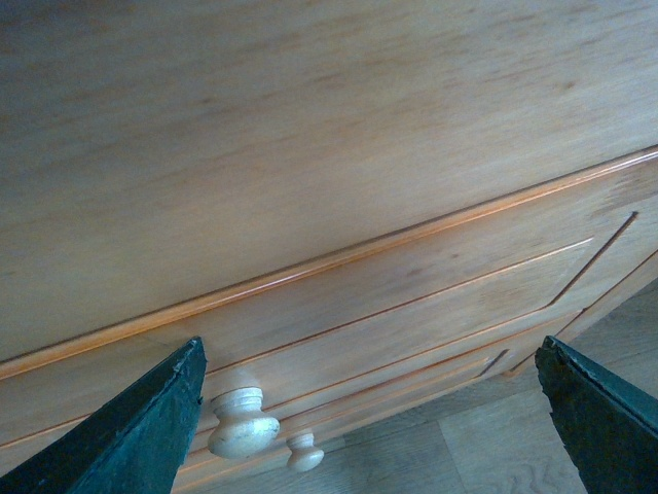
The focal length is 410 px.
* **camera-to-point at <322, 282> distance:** 9.0 centimeters
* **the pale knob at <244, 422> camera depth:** 12.6 centimeters
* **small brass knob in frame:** no
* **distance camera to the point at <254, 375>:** 12.7 centimeters
